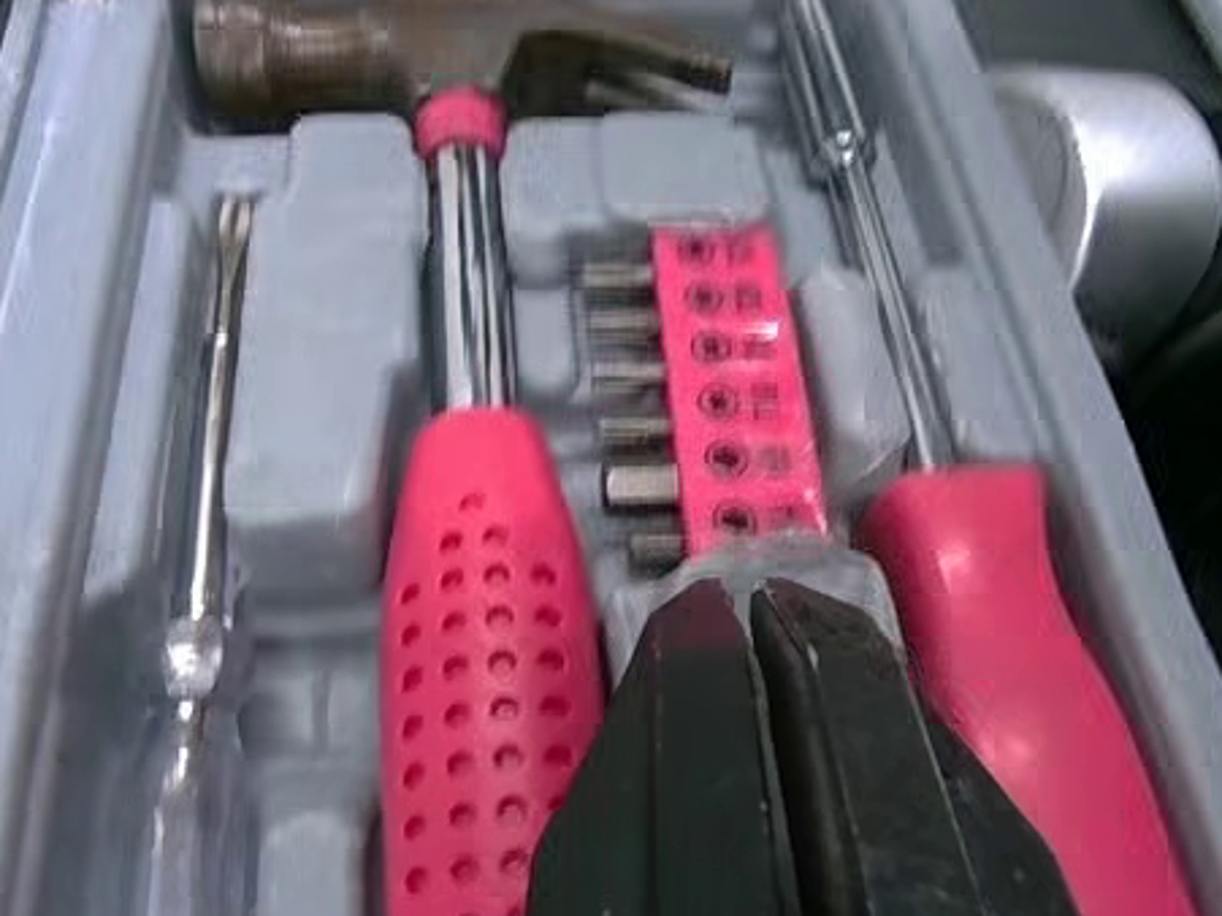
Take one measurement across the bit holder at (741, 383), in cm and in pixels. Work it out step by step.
Physical span ≈ 1.6 cm
Edge pixels: (667, 394), (803, 374)
Span in the image = √((803 − 667)² + (394 − 374)²) = 137 px
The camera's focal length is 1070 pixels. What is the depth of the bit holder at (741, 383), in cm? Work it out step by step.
Depth = focal length × physical span ÷ span in the image = 1070 × 1.6 ÷ 137 = 12.5 cm
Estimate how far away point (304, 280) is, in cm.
12.1
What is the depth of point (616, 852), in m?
0.07
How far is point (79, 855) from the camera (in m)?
0.09
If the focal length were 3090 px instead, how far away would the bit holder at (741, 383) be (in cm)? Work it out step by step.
Depth = focal length × physical span ÷ span in the image = 3090 × 1.6 ÷ 137 = 36.1 cm
